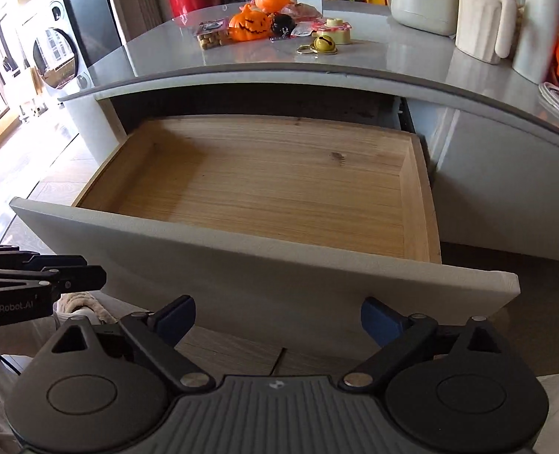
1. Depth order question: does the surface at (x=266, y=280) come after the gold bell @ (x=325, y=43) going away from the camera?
No
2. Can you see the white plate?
No
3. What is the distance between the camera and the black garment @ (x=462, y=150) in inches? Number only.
Not in this picture
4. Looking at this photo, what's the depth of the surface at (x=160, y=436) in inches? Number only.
1.4
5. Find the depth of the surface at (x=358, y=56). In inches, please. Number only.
9.1
